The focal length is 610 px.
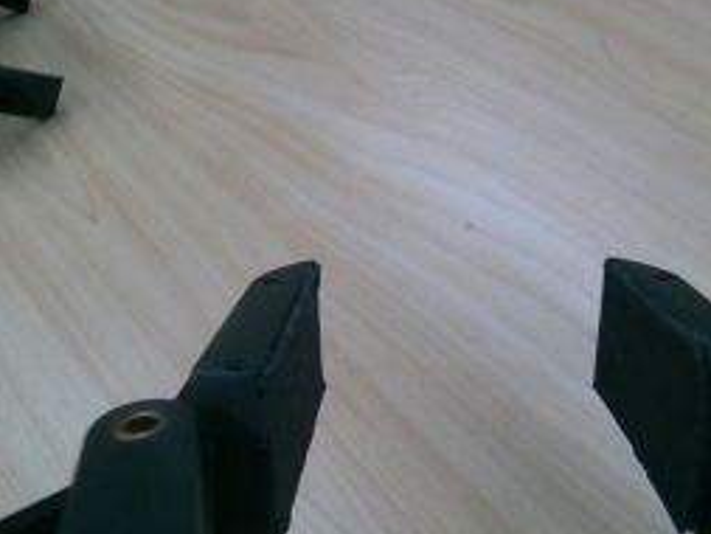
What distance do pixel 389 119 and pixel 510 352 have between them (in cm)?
12.6

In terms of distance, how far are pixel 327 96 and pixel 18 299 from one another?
0.544ft

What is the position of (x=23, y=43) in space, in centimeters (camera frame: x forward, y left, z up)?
(36.2, 18.6, 12.7)

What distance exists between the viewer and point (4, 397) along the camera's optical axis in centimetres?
25.8

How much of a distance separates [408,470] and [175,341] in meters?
0.108

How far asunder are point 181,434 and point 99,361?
0.212m

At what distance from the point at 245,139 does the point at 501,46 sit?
0.435ft

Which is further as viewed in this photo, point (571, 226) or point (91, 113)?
point (91, 113)

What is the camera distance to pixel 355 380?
0.763 ft

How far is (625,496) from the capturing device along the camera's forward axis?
7.69 inches

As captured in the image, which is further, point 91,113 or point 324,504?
point 91,113

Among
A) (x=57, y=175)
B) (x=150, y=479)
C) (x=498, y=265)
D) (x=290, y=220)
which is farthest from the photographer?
(x=57, y=175)

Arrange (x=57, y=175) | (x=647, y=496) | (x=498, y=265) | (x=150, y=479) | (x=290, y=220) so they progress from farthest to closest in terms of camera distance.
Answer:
(x=57, y=175) → (x=290, y=220) → (x=498, y=265) → (x=647, y=496) → (x=150, y=479)

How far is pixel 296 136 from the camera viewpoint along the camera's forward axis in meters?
0.292

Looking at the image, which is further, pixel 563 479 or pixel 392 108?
pixel 392 108

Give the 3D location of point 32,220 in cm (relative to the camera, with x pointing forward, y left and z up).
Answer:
(29.9, 15.0, 2.2)

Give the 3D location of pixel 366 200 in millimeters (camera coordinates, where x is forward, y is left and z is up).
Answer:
(268, -6, 29)

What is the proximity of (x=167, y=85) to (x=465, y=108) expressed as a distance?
0.508 feet

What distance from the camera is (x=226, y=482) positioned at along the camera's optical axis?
0.073 metres

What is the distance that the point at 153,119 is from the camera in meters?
0.315

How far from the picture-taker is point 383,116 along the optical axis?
0.945 feet

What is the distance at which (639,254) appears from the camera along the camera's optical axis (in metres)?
0.232

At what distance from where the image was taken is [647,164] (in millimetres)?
249
